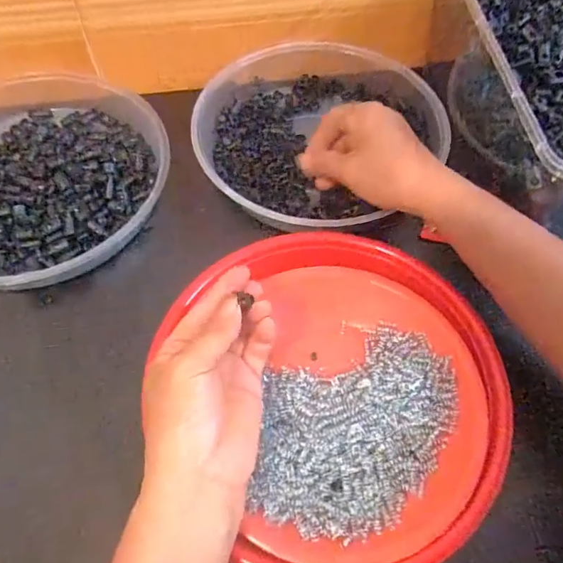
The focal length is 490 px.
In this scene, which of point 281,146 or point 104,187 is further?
point 281,146

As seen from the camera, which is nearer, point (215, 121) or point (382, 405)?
point (382, 405)

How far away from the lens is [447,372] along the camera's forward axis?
338 mm

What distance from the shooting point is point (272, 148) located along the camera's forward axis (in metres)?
0.470

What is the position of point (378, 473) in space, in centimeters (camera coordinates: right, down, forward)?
(6.2, 12.3, 31.2)

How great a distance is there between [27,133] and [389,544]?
1.526 ft

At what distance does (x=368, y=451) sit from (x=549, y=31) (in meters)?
0.385

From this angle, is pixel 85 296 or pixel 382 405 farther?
pixel 85 296

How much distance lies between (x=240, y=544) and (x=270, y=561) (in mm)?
19

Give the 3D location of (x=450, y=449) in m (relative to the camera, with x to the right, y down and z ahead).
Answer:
(0.110, 0.109, 0.316)

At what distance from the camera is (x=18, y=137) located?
1.546 feet

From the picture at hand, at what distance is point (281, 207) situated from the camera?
435 millimetres

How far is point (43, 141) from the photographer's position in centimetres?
46.7

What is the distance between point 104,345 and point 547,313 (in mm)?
330

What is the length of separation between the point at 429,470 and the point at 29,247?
34.0cm

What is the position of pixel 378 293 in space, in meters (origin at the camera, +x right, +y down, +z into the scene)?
(0.075, 0.009, 0.376)

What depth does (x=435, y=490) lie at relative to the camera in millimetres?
303

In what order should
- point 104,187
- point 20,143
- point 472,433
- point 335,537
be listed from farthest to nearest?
point 20,143, point 104,187, point 472,433, point 335,537

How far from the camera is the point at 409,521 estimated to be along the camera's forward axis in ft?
0.963

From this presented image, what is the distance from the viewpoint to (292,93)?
0.505m

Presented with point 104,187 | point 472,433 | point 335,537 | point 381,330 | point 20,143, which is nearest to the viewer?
point 335,537

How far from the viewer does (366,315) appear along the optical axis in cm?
37.5

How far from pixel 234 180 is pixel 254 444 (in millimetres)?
248
